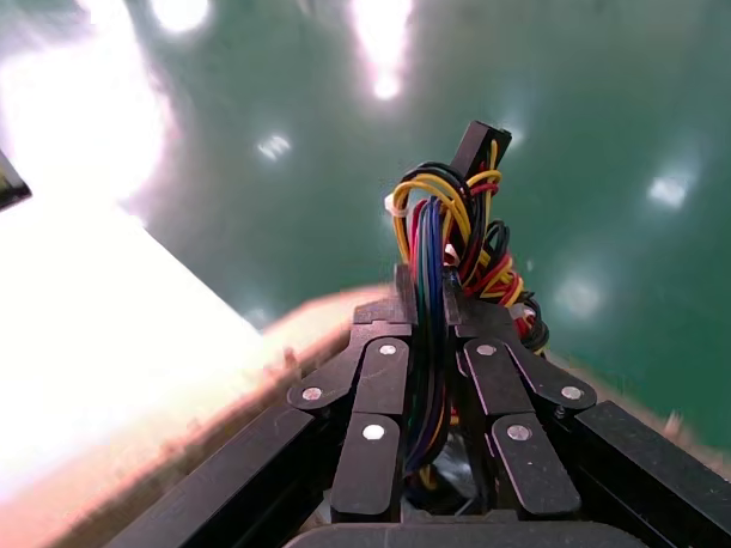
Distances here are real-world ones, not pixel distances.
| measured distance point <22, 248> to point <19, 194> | 643 millimeters |
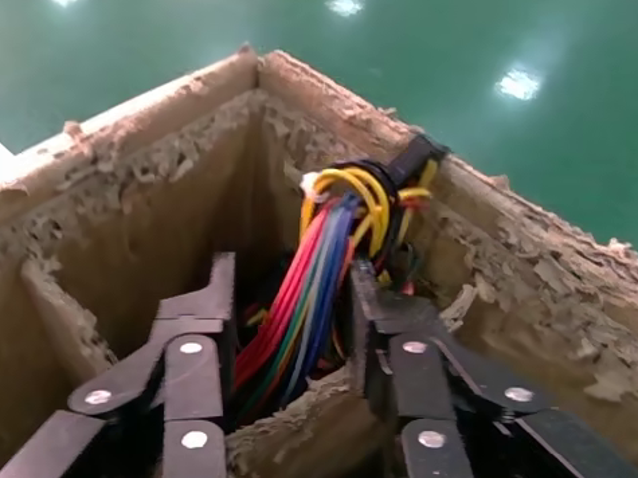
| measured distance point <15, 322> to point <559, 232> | 159 millimeters |
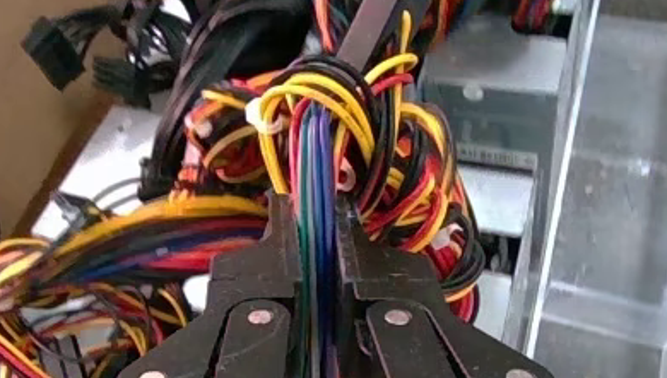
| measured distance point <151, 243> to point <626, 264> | 342 millimeters |
